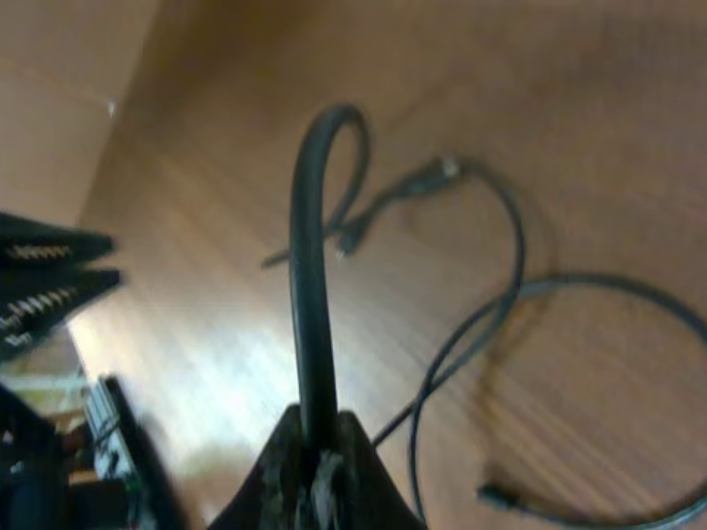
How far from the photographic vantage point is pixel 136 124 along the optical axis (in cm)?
78.9

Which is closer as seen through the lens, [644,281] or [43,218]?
[644,281]

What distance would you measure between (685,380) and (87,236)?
0.34 metres

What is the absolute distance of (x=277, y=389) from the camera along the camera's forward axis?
0.45m

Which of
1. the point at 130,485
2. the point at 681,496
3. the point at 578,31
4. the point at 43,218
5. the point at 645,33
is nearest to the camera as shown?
the point at 681,496

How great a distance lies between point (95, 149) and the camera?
850 millimetres

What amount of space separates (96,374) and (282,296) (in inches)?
17.18

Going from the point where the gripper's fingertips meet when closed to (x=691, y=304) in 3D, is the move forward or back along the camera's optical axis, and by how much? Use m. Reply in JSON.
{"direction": "forward", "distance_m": 0.164}

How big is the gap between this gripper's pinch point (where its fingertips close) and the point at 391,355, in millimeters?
284

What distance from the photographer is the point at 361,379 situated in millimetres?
390

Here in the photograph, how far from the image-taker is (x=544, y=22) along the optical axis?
1.112 feet

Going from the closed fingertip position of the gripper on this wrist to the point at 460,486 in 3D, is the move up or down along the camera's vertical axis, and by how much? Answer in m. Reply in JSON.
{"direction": "down", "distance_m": 0.113}

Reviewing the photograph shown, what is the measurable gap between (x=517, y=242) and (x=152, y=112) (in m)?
0.65

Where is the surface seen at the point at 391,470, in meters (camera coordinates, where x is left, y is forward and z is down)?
(-0.028, 0.358, 0.153)

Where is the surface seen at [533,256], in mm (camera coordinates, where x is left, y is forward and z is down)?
(-116, 316, -5)

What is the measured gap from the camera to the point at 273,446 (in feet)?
0.24

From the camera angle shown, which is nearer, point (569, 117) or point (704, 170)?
point (704, 170)

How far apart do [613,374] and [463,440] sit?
0.10 m

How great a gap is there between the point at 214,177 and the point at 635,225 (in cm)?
46.8

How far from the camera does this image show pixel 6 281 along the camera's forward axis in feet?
0.76

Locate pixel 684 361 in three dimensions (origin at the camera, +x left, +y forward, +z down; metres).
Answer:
(-0.171, 0.256, 0.050)

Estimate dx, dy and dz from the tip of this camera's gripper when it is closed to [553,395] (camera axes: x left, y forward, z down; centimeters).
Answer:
(-12.5, 20.0, 4.4)

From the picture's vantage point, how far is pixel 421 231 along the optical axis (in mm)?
376

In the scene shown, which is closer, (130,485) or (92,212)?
(130,485)

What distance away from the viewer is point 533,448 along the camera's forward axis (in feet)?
0.97

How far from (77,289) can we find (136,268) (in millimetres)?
466

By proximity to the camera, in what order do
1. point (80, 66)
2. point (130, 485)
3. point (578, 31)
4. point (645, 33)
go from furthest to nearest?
point (80, 66) → point (130, 485) → point (578, 31) → point (645, 33)
